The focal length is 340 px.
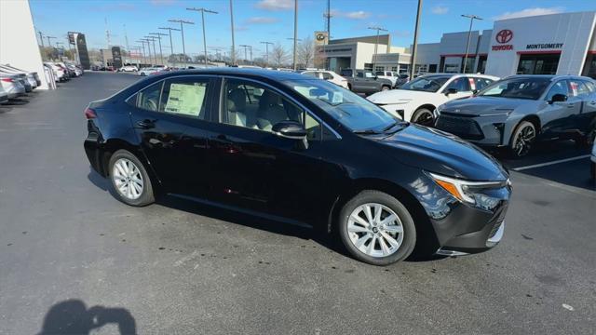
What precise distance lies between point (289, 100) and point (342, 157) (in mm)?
800

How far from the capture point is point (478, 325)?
243 cm

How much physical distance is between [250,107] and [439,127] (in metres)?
5.08

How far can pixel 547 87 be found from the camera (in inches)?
283

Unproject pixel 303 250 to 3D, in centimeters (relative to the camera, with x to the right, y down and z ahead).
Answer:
(5, 82, 339)

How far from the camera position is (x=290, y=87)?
3.40 meters

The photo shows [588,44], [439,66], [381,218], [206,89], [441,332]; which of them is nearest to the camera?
[441,332]

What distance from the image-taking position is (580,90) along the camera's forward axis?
7793 millimetres

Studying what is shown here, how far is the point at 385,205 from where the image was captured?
2.95 meters

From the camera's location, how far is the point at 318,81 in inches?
160

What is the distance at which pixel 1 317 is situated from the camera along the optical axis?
238 centimetres

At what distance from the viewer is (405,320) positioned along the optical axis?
2.47m

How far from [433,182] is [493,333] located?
3.70ft

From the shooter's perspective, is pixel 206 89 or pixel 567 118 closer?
pixel 206 89

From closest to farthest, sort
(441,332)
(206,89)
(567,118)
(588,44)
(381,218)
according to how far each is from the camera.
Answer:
(441,332), (381,218), (206,89), (567,118), (588,44)

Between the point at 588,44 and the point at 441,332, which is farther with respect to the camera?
the point at 588,44

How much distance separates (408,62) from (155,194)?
64770mm

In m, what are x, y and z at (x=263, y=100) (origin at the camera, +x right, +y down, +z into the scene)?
(-0.35, -0.68, 3.45)

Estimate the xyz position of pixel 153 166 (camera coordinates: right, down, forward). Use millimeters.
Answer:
(-1693, -16, 4012)

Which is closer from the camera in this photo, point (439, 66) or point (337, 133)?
point (337, 133)

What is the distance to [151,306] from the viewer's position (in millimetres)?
2537

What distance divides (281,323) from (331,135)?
1601 millimetres

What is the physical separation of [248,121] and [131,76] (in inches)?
1928
